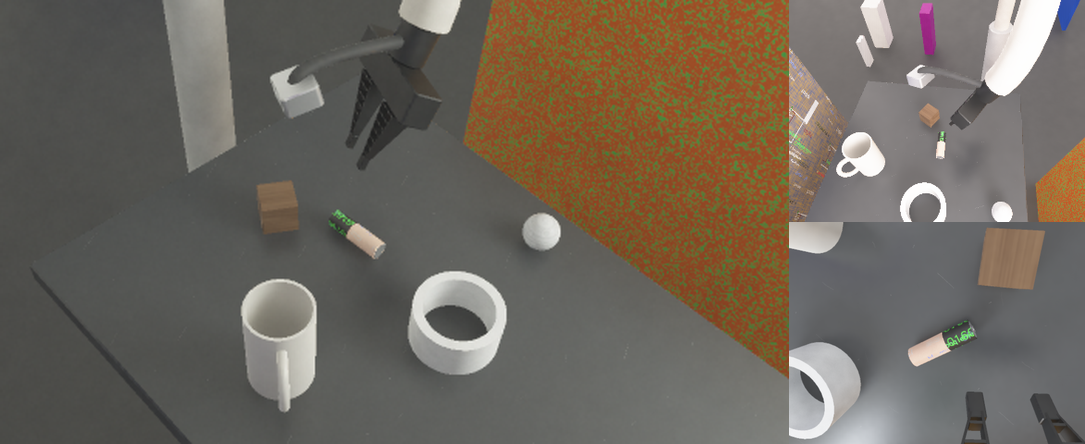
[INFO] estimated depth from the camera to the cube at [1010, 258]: 14.1 cm
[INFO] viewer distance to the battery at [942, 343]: 18.7 cm
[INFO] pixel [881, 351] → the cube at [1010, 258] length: 16.5 cm
